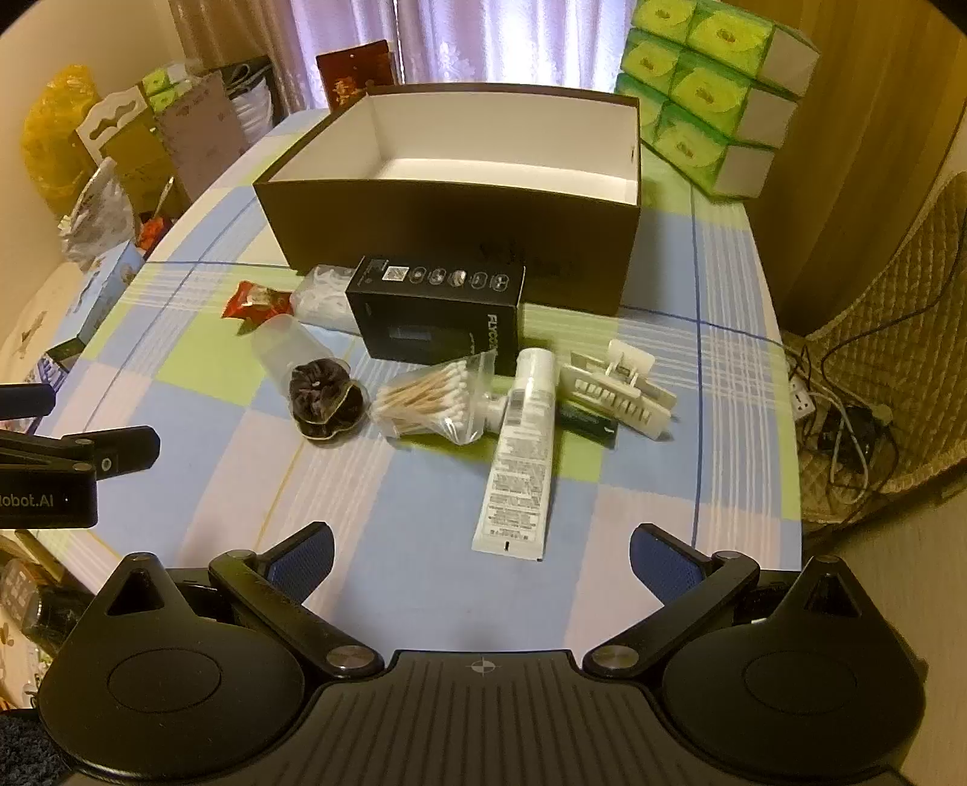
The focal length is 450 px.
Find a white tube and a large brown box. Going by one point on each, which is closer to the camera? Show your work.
White tube: at (512, 525), depth ≈ 28.3 cm
Large brown box: at (565, 167), depth ≈ 49.7 cm
Depths: 28.3 < 49.7
Answer: white tube
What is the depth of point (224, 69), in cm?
109.5
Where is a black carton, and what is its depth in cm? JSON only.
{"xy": [414, 312], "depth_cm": 31.4}
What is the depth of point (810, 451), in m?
0.630
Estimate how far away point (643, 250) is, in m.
0.424
